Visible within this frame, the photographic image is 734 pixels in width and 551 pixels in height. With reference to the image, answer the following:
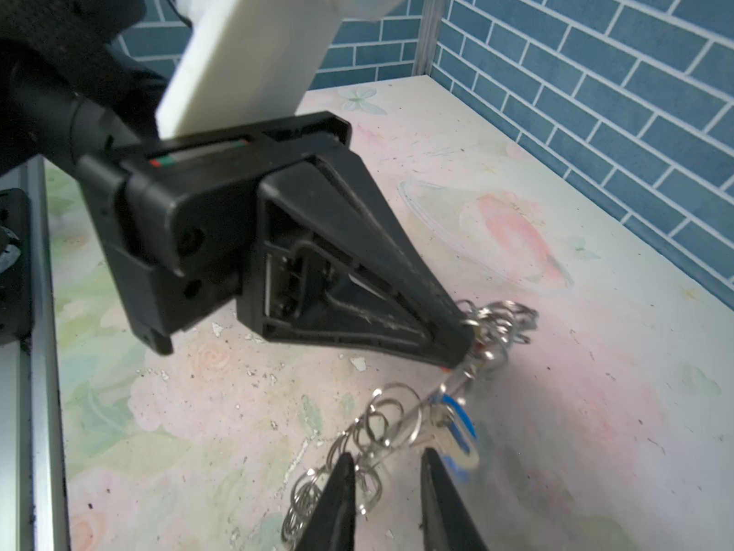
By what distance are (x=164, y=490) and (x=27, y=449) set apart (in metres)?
0.108

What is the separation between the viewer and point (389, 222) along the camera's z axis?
0.309 ft

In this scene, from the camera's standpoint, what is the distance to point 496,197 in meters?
0.483

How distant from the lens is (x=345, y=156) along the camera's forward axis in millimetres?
105

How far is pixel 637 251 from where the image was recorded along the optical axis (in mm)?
440

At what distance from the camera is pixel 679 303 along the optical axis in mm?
386

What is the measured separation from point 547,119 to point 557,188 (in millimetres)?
138

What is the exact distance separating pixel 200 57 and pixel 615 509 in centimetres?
37.3

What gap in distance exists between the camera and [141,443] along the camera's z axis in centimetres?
24.6

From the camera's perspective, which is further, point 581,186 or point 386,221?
point 581,186

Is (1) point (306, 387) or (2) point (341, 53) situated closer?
(1) point (306, 387)

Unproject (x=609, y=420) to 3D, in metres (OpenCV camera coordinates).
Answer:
(0.239, 0.133, 0.285)

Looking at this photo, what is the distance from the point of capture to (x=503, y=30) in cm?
58.6

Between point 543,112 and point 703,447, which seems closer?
point 703,447

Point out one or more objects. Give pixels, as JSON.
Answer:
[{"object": "keyring", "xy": [390, 414]}]

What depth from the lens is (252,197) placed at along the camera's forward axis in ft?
0.248

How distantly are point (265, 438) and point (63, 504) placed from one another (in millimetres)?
136

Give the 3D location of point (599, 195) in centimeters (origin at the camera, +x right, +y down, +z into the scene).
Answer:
(40.6, -12.9, 52.3)
